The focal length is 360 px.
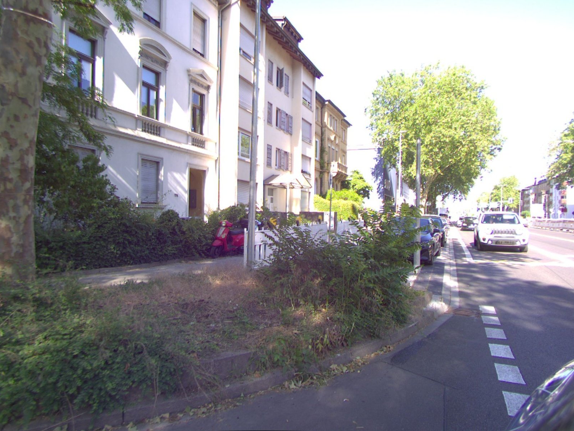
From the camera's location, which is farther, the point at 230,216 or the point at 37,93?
the point at 230,216

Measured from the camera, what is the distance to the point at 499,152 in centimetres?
4465

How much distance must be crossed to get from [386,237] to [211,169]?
14.4m

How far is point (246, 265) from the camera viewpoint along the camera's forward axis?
7980mm

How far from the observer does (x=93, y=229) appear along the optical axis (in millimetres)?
8025

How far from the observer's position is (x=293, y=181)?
22.8 meters

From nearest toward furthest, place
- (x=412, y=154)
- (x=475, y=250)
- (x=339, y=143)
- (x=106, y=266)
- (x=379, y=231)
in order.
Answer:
(x=379, y=231) → (x=106, y=266) → (x=475, y=250) → (x=339, y=143) → (x=412, y=154)

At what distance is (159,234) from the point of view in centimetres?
950

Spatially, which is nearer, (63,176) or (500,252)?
(63,176)

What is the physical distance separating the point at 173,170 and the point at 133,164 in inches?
92.5

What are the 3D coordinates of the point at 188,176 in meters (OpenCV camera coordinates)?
(-5.49, -2.07, 19.44)

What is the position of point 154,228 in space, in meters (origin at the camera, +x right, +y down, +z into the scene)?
(-3.42, 0.33, 8.95)

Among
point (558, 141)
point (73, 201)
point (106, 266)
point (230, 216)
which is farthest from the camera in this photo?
point (558, 141)

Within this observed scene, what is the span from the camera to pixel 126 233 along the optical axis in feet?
27.4

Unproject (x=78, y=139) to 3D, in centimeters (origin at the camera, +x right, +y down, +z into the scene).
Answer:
(-615, -215, 1008)

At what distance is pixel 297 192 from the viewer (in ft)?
91.1

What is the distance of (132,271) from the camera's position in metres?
8.21

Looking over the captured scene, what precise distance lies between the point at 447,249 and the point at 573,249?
17.7 feet

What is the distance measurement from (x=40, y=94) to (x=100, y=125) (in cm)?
1006

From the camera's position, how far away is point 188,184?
667 inches

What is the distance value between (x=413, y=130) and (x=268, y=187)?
2707 cm

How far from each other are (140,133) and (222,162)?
5706 millimetres
